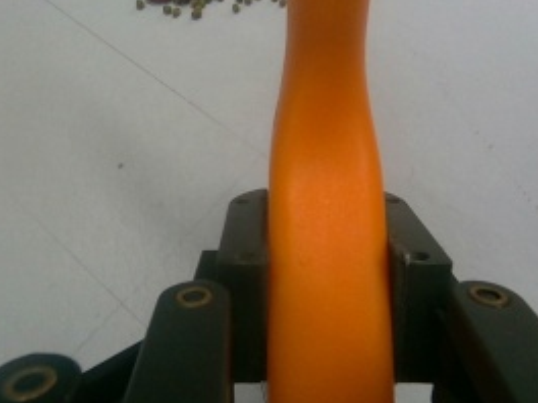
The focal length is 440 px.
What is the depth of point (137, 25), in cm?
25.1
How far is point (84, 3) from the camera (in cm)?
26.0
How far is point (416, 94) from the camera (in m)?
0.223
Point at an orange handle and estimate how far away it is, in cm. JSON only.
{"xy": [331, 328], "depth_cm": 7.6}
